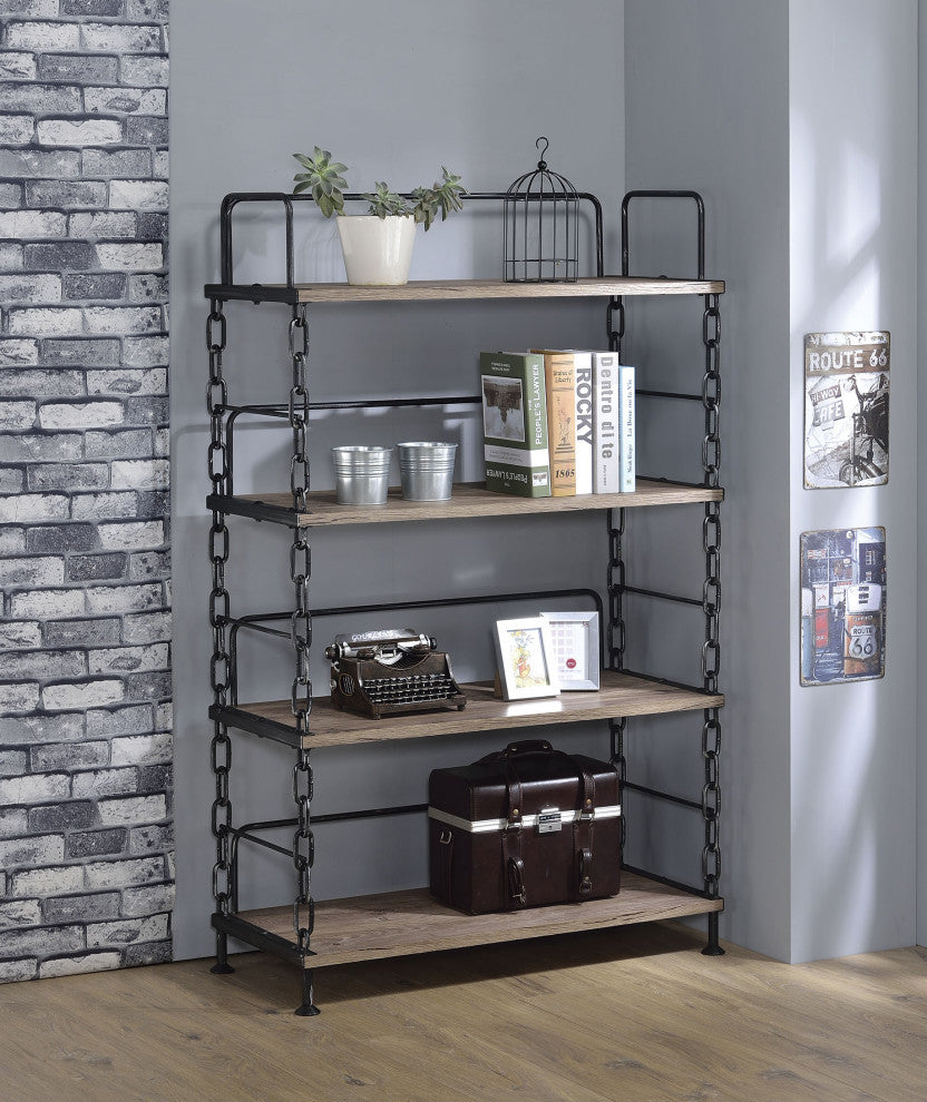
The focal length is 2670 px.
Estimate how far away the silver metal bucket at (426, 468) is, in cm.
574.6
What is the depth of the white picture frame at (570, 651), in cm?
619.7
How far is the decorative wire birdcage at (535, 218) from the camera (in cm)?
641.3
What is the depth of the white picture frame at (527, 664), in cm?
605.1
